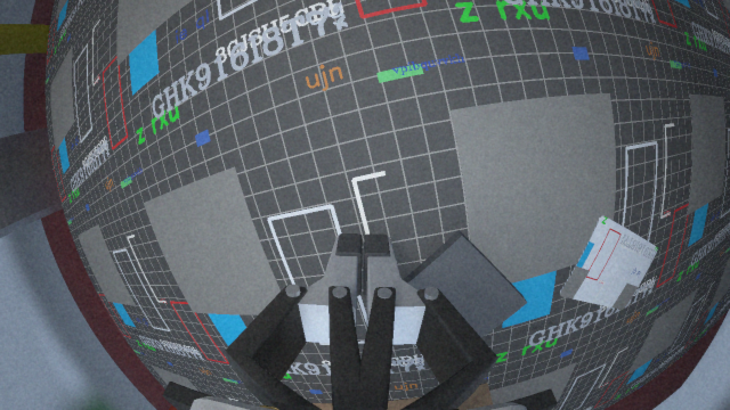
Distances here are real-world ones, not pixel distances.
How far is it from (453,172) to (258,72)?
10.1cm

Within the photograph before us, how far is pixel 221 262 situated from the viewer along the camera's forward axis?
141 mm

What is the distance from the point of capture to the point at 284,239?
0.425 ft

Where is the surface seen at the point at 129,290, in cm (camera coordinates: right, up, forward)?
(-23.8, -8.7, 17.7)

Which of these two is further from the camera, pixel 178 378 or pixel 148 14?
pixel 178 378

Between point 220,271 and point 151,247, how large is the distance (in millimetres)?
73

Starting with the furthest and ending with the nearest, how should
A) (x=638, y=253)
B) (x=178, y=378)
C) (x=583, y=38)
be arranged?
1. (x=178, y=378)
2. (x=638, y=253)
3. (x=583, y=38)

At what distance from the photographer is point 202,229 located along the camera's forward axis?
0.446 ft

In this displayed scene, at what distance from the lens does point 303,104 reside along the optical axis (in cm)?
10.8

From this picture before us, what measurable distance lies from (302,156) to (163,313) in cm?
20.6

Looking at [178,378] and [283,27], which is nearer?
[283,27]

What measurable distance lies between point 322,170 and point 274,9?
8.4cm

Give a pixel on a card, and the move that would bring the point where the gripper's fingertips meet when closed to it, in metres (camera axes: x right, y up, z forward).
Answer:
[609,265], offset (0.155, -0.015, -0.010)

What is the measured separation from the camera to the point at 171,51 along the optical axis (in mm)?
105

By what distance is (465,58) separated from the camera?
0.306ft

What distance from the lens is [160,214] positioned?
13.9 centimetres

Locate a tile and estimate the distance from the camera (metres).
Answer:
[469,284], 0.116 metres

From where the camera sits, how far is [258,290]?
0.470 ft

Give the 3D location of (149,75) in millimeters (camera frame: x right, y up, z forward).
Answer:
(-136, 82, 111)
